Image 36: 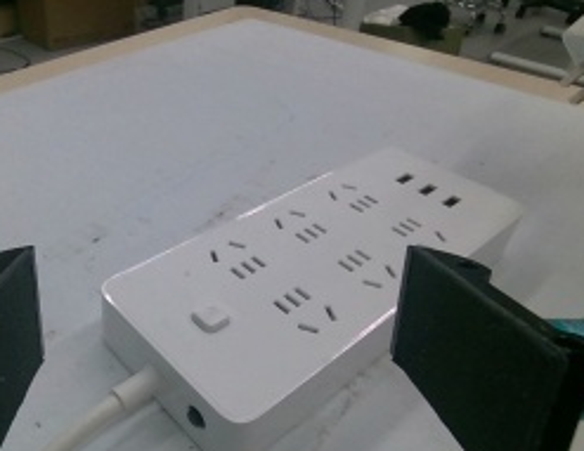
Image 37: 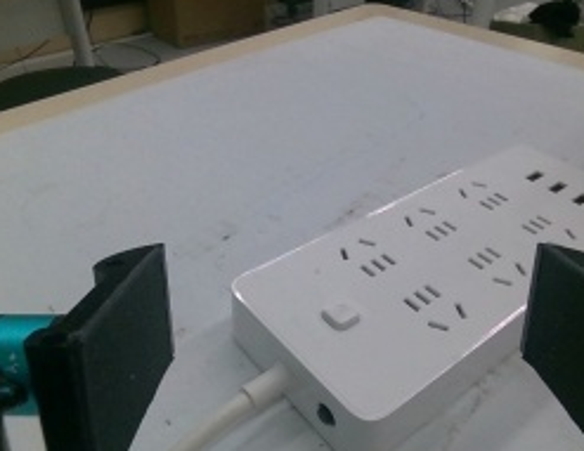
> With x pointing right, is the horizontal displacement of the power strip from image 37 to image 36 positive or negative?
Negative.
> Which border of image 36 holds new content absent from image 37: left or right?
Right.
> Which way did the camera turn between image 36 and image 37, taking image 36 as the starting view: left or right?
Left.
